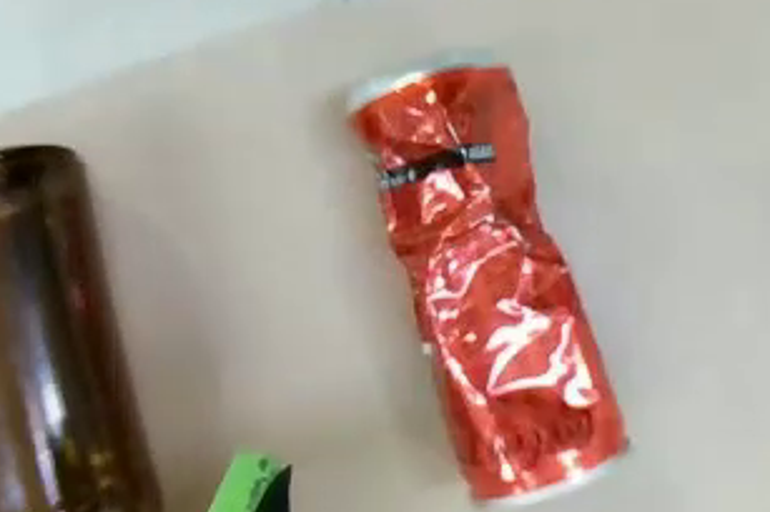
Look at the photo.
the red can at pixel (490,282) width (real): 4.3cm
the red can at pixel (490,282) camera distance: 24.4cm
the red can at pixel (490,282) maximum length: 11.9cm
